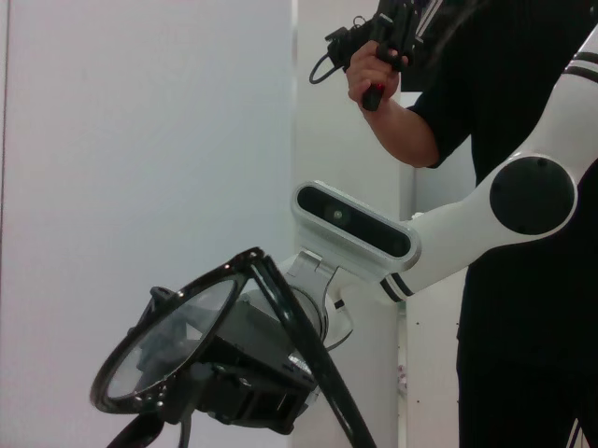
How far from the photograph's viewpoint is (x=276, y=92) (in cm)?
75.3

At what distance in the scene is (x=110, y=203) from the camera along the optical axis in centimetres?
76.5

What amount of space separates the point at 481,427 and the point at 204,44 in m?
0.793

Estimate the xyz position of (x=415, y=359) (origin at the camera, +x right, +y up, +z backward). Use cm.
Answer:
(36.5, -39.7, -171.0)

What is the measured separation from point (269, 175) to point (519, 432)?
620 mm

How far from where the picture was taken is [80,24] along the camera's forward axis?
0.770 m

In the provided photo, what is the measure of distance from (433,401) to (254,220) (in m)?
1.139

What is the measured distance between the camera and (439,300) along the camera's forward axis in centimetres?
166.7

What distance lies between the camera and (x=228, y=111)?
2.480 ft

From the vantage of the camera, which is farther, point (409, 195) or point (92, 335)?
point (409, 195)

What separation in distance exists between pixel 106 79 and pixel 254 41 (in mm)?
205

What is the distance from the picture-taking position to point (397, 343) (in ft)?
5.792

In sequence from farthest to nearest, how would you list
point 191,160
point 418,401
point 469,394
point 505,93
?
point 418,401, point 469,394, point 505,93, point 191,160

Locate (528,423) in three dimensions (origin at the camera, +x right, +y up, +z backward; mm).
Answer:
(389, -325, -952)

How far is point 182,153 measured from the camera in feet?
2.490

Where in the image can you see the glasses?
[168,340]

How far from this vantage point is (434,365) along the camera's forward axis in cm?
166.9

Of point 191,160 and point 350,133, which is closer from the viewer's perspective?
point 191,160
